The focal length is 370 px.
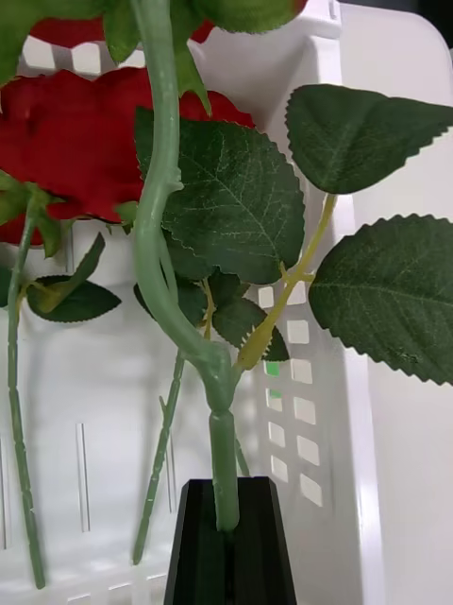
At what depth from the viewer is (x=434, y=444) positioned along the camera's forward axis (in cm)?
34.2

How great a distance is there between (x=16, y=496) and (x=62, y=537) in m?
0.041

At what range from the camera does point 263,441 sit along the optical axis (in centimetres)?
27.8

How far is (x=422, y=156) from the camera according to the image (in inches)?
14.27

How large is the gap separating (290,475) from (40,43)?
301 mm

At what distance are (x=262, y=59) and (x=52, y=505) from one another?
12.13 inches

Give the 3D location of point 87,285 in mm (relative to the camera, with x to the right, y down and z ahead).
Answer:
(-88, -12, 244)

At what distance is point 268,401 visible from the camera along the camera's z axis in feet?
0.895

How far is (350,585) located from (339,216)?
0.657 ft

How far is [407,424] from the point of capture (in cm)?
33.4

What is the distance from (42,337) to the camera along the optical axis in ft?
0.814

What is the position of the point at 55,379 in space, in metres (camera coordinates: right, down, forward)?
(-0.112, 0.051, 0.248)

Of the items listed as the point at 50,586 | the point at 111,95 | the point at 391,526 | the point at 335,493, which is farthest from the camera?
the point at 391,526

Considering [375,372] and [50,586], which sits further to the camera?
[375,372]

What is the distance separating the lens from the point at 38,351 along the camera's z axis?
0.247m

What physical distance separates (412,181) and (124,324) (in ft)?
0.991

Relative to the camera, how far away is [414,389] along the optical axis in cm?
33.9

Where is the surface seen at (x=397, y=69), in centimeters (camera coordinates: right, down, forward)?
(17.4, -23.2, 36.3)

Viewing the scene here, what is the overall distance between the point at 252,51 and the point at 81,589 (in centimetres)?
34.7

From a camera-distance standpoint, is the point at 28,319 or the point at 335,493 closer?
the point at 335,493

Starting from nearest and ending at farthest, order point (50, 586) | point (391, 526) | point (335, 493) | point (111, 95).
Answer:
point (111, 95) < point (335, 493) < point (50, 586) < point (391, 526)

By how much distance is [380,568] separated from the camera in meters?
0.195
